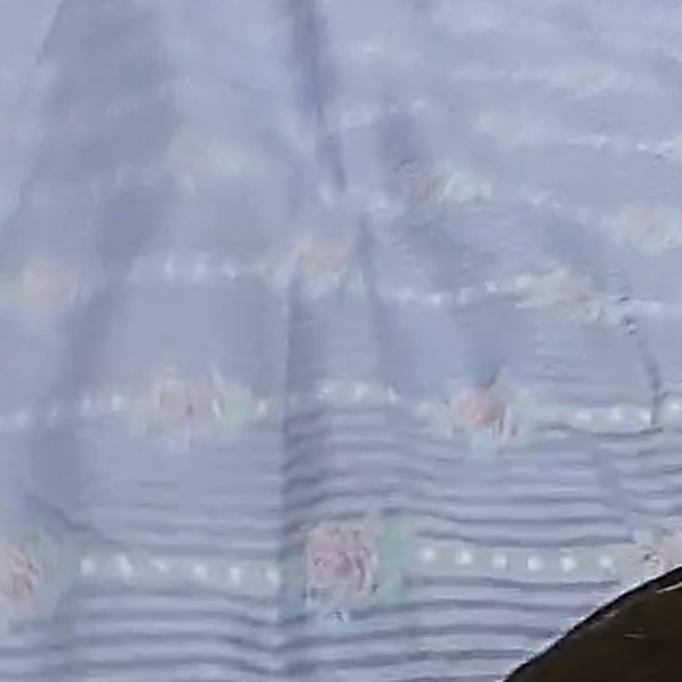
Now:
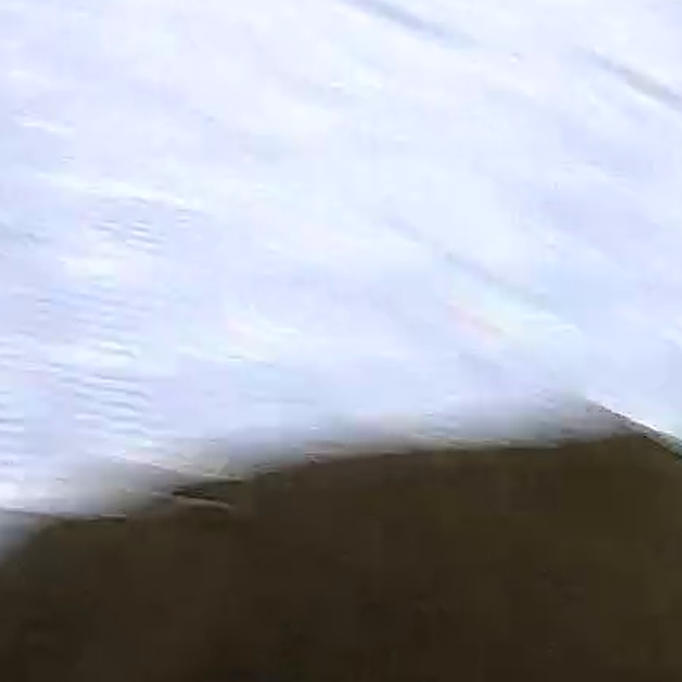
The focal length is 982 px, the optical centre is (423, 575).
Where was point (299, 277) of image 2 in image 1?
out of view
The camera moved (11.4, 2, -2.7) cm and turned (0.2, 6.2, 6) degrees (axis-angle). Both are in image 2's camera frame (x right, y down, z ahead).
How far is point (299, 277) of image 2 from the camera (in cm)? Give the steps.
Match in image 1: out of view, so can't triangulate
Estimated depth ≈ 34.9 cm
